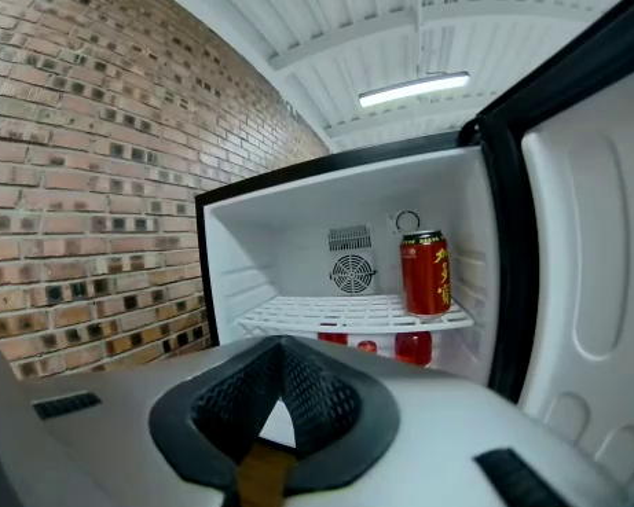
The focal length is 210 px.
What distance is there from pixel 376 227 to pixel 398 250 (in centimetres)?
6.4

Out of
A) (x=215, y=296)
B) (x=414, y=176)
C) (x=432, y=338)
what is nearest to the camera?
(x=414, y=176)

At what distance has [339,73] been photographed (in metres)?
1.725

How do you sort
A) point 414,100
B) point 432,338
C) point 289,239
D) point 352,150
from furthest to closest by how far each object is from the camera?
point 414,100 > point 289,239 > point 432,338 > point 352,150

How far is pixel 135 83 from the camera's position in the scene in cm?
41.7

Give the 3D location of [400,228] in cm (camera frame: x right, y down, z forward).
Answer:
(16.7, -4.7, 40.3)

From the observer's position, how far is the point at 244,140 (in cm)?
101.3

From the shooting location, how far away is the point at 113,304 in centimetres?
42.2

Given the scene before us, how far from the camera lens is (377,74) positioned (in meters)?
1.781

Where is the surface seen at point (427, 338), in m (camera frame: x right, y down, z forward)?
(0.181, 0.140, 0.317)

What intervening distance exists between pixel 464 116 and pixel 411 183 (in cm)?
356.1

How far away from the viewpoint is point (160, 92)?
0.518 m

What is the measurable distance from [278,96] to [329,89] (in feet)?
3.118

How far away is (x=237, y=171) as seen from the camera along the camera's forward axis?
96.0 centimetres

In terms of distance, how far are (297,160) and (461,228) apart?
1659 millimetres

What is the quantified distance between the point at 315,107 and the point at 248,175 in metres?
1.928

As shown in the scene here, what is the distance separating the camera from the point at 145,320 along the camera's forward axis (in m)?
0.512

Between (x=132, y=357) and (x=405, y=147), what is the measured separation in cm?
82.5

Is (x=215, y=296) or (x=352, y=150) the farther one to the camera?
(x=215, y=296)

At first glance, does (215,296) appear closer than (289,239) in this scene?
Yes

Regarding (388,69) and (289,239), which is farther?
(388,69)

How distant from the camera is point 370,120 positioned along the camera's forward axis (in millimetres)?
2661

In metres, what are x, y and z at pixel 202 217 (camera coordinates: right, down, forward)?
(-0.183, -0.057, 0.300)
